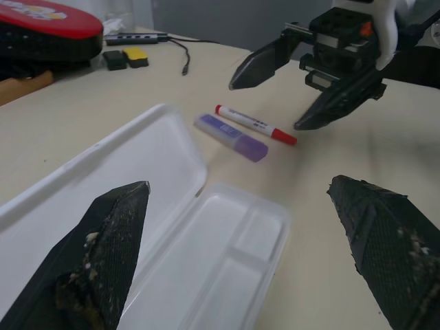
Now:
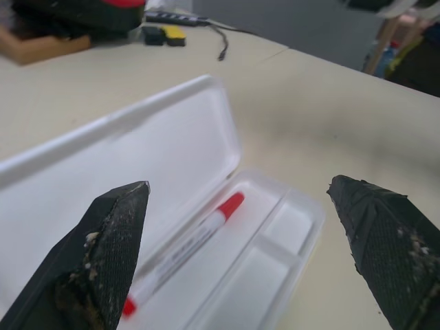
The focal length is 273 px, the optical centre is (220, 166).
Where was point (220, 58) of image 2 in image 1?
[183, 73]
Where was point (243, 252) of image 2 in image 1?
[218, 265]
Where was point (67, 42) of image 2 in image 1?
[29, 81]
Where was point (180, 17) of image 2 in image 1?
[141, 36]
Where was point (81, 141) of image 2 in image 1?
[42, 193]
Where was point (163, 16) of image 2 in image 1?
[123, 37]
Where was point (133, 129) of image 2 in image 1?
[93, 171]
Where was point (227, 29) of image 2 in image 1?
[189, 41]
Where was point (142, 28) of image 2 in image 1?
[104, 54]
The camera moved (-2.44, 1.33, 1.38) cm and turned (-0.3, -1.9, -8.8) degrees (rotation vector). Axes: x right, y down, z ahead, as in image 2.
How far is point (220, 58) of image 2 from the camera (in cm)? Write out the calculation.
Same point in image 1: (183, 73)
Lens distortion: small
With the camera's turn undone = (183, 73) rotated by (0.3, 1.9, 8.8) degrees = (207, 68)
Disparity in x = 207 - 220 = -13 px
Pixels from centre = 207 - 220 = -13 px
Depth = (focal length × move right - pixels from centre × move ahead) / disparity = (273 × (-2.44) - (-13) × 1.38) / (-13) = (-666.12 - (-17.94)) / (-13) = -648.18 / (-13) = 49.9 cm
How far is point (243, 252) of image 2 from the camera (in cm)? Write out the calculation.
Same point in image 1: (218, 265)
Lens distortion: small
With the camera's turn undone = (218, 265) rotated by (0.3, 1.9, 8.8) degrees = (212, 263)
Disparity in x = 212 - 243 = -31 px
Pixels from centre = 212 - 220 = -8 px
Depth = (focal length × move right - pixels from centre × move ahead) / disparity = (273 × (-2.44) - (-8) × 1.38) / (-31) = (-666.12 - (-11.04)) / (-31) = -655.08 / (-31) = 21.1 cm
